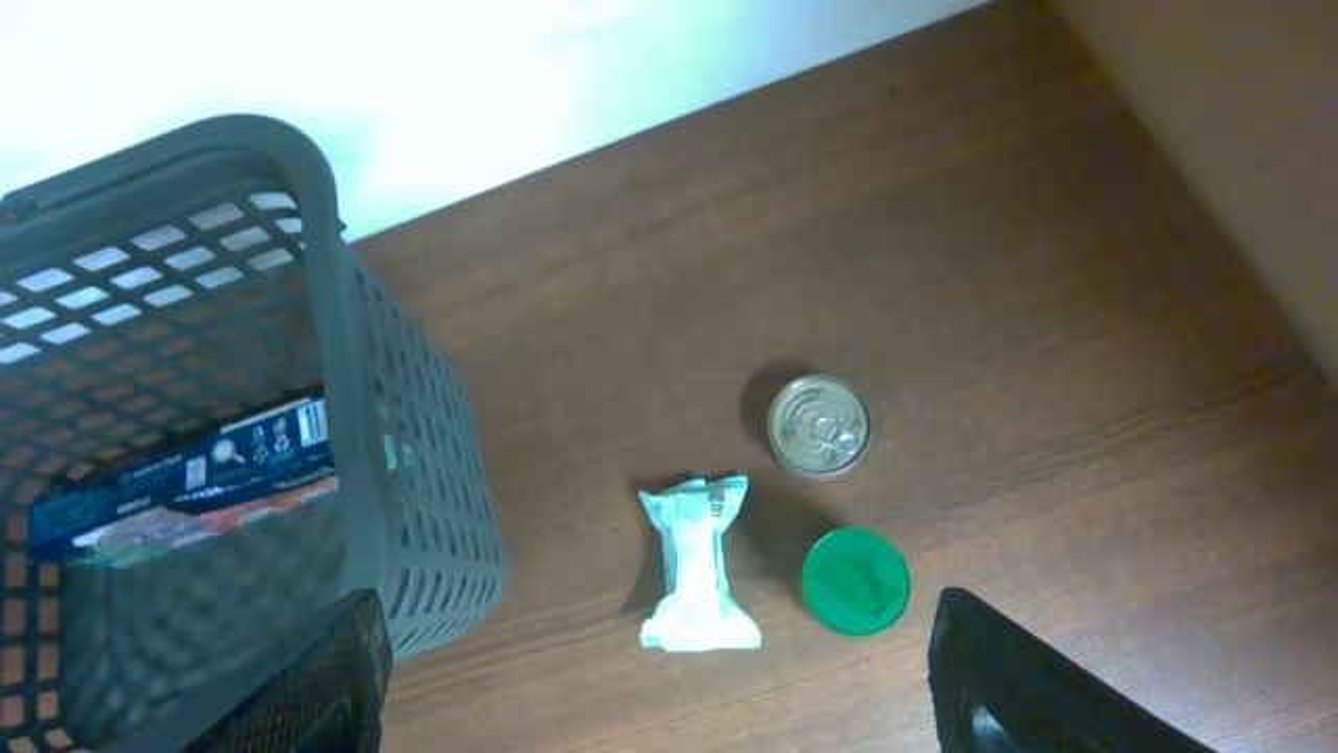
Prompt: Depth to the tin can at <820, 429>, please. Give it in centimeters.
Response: 50.1cm

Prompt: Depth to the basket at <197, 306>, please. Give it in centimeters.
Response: 44.5cm

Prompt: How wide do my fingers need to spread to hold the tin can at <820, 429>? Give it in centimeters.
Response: 7.4cm

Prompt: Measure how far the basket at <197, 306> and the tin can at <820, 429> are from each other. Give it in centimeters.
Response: 43.6cm

